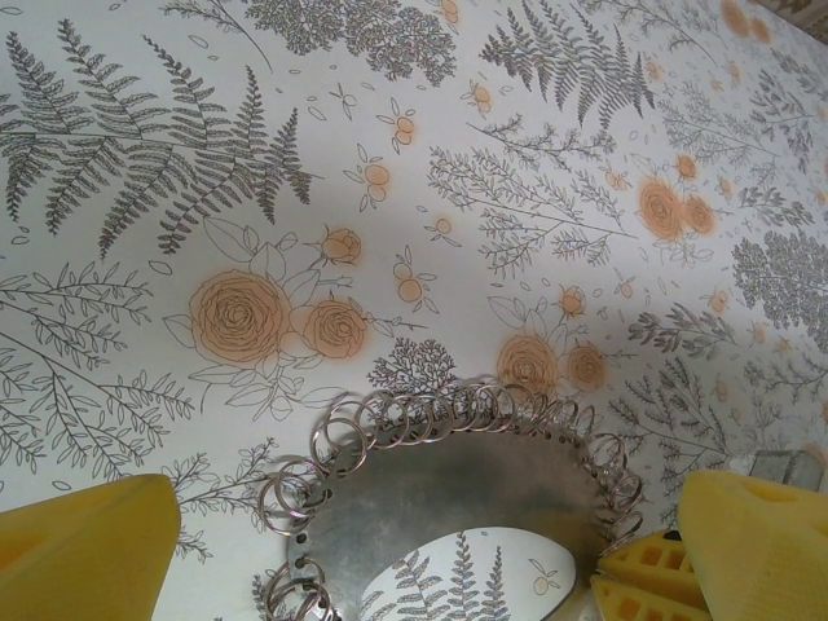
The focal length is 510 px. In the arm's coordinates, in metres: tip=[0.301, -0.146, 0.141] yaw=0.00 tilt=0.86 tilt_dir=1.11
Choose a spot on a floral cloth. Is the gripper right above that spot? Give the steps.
Floral cloth: pixel (286, 206)
Spot straight below the gripper: (281, 480)
Error right in the picture ~ -0.007 m
Error up in the picture ~ 0.119 m
Picture right, in the arm's axes = (cos(yaw), sin(yaw)) = (cos(0.00), sin(0.00)) = (1.000, 0.000)
Picture up, in the arm's axes = (-sin(yaw), cos(yaw)) = (0.000, 1.000)
Move = error right * picture right + error up * picture up = -0.007 * (1.000, 0.000) + 0.119 * (0.000, 1.000) = (-0.007, 0.119) m
Goal = tip + move = (0.301, -0.146) + (-0.007, 0.119) = (0.294, -0.027) m
Distance to move = sqrt((-0.007)**2 + 0.119**2) = 0.119 m
Lined up (within 0.02 m)? 0.119 >= 0.02, so no
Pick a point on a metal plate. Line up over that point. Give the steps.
Metal plate: pixel (423, 492)
Spot straight below the gripper: (281, 480)
Error right in the picture ~ 0.064 m
Error up in the picture ~ -0.006 m
Picture right, in the arm's axes = (cos(yaw), sin(yaw)) = (cos(0.00), sin(0.00)) = (1.000, 0.000)
Picture up, in the arm's axes = (-sin(yaw), cos(yaw)) = (0.000, 1.000)
Move = error right * picture right + error up * picture up = 0.064 * (1.000, 0.000) + (-0.006) * (0.000, 1.000) = (0.064, -0.006) m
Goal = tip + move = (0.301, -0.146) + (0.064, -0.006) = (0.365, -0.152) m
Distance to move = sqrt(0.064**2 + (-0.006)**2) = 0.064 m
Already lined up (within 0.02 m)? 0.064 >= 0.02, so no
